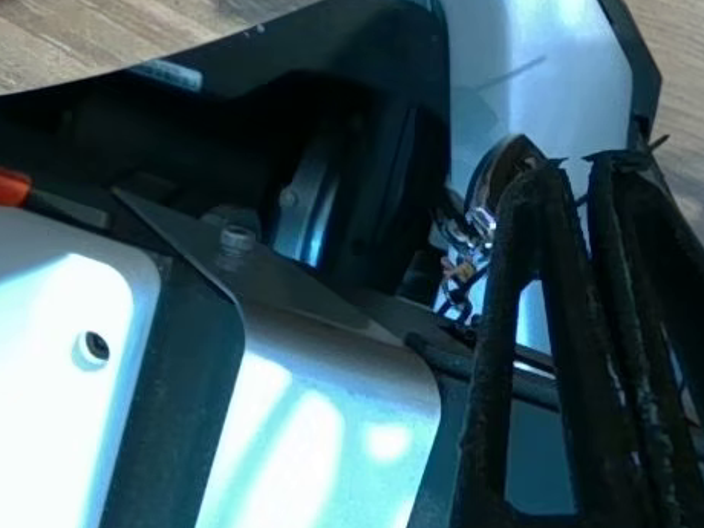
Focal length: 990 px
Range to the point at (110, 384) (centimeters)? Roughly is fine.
27 centimeters
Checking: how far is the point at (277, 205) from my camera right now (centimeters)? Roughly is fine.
59 centimeters
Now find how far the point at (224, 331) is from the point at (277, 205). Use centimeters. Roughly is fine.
34 centimeters
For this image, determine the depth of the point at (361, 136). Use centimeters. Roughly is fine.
61 centimeters
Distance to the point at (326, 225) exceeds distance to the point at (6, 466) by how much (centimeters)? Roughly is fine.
34 centimeters
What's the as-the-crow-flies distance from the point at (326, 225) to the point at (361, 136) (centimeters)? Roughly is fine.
6 centimeters
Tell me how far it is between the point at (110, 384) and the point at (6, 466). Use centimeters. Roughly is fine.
3 centimeters
